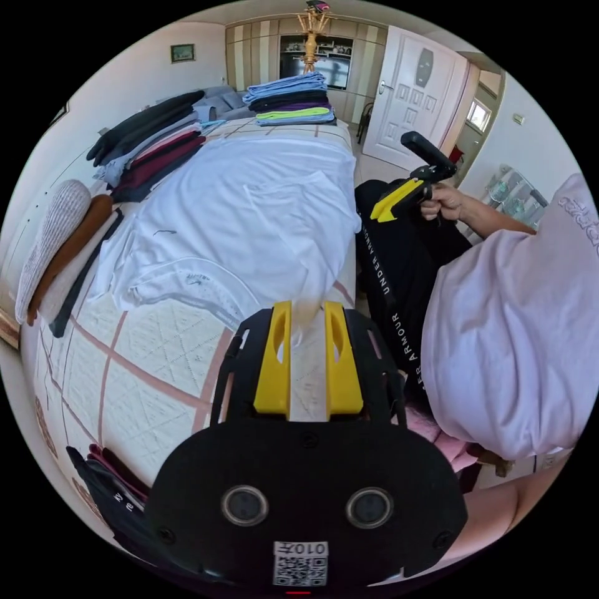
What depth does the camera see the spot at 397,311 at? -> About 31.3 centimeters.
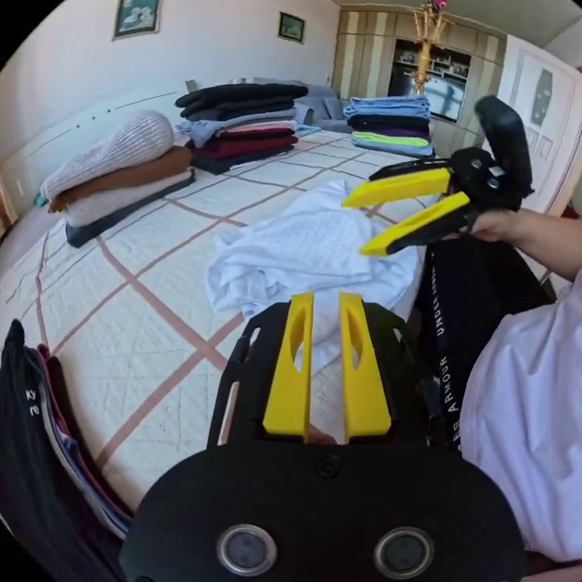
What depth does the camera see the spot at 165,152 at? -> About 50.0 centimeters.
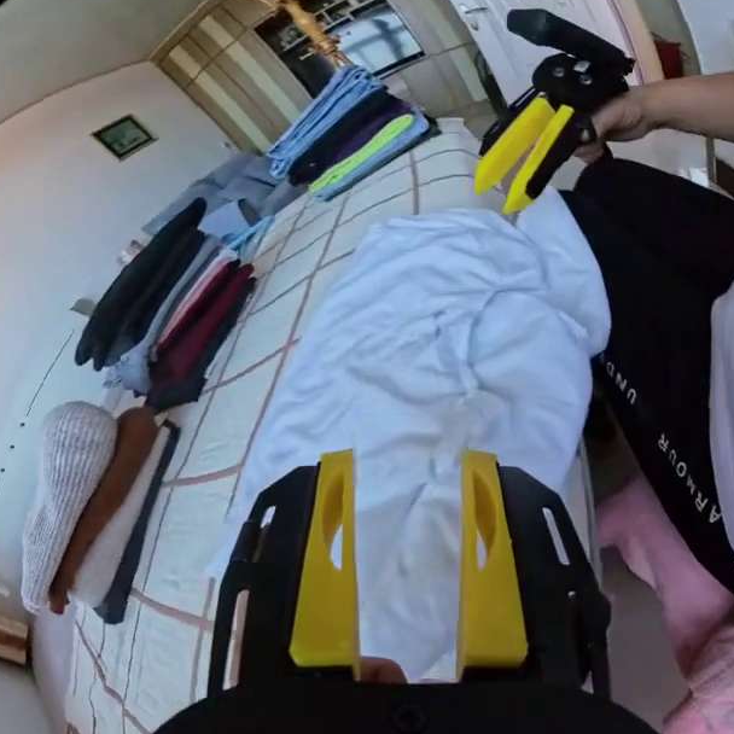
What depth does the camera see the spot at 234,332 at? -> About 77.9 centimeters.
